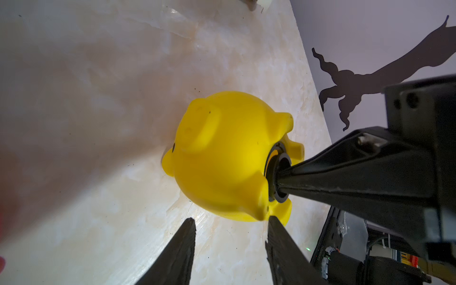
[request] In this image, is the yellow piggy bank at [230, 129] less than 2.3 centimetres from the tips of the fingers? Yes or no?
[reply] no
